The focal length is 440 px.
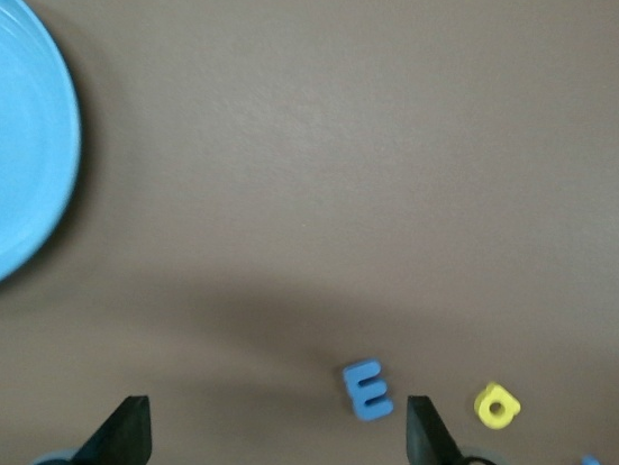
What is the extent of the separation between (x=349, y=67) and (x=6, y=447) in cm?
32.5

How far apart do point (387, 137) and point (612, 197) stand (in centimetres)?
15.6

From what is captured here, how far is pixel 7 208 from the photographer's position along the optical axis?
10.06 inches

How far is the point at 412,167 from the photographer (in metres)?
0.277

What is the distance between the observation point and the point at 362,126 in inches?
10.79

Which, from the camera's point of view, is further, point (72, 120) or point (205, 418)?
point (205, 418)

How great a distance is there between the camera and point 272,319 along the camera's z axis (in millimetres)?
278

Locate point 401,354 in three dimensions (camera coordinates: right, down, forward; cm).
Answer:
(6.0, 8.0, 28.4)

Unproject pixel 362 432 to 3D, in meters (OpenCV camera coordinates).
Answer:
(0.035, 0.133, 0.286)

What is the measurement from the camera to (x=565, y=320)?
11.39 inches

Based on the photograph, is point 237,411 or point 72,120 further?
point 237,411

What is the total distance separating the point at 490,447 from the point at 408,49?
0.268 m

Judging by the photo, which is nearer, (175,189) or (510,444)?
(175,189)

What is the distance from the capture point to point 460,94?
0.276 meters

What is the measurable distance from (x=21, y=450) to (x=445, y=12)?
1.268ft

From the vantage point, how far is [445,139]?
10.92 inches

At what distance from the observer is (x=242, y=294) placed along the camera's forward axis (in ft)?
0.905
